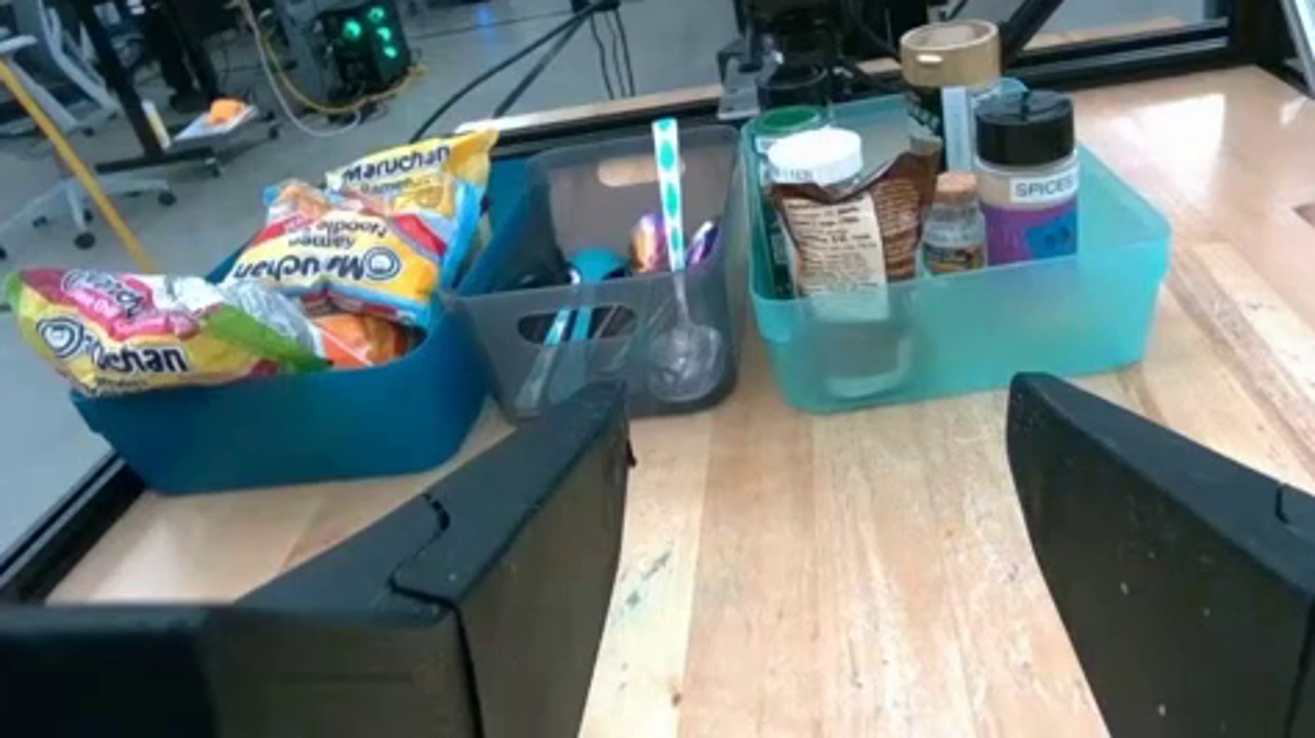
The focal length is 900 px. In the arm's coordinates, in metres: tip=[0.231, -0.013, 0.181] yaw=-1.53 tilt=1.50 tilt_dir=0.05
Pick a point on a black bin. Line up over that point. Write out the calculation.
Black bin: at (597, 334)
Where the gripper would land: below the picture
Gap right in the picture ≈ -0.097 m
Gap up in the picture ≈ 0.284 m
Picture right, in the arm's axes = (cos(yaw), sin(yaw)) = (cos(-1.53), sin(-1.53)) = (0.041, -0.999)
Picture up, in the arm's axes = (-sin(yaw), cos(yaw)) = (0.999, 0.041)
Move = gap right * picture right + gap up * picture up = -0.097 * (0.041, -0.999) + 0.284 * (0.999, 0.041) = (0.280, 0.109) m
Target = tip + move = (0.231, -0.013) + (0.280, 0.109) = (0.511, 0.096) m
Distance to move = sqrt(0.280^2 + 0.109^2) = 0.300 m
Lined up already (within 0.02 m)? 0.300 >= 0.02, so no
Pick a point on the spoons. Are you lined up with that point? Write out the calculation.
Spoons: at (669, 212)
Where the gripper would land: below the picture
Gap right in the picture ≈ -0.065 m
Gap up in the picture ≈ 0.379 m
Picture right, in the arm's axes = (cos(yaw), sin(yaw)) = (cos(-1.53), sin(-1.53)) = (0.041, -0.999)
Picture up, in the arm's axes = (-sin(yaw), cos(yaw)) = (0.999, 0.041)
Move = gap right * picture right + gap up * picture up = -0.065 * (0.041, -0.999) + 0.379 * (0.999, 0.041) = (0.376, 0.080) m
Target = tip + move = (0.231, -0.013) + (0.376, 0.080) = (0.607, 0.067) m
Distance to move = sqrt(0.376^2 + 0.080^2) = 0.384 m
Lined up (within 0.02 m)? 0.384 >= 0.02, so no
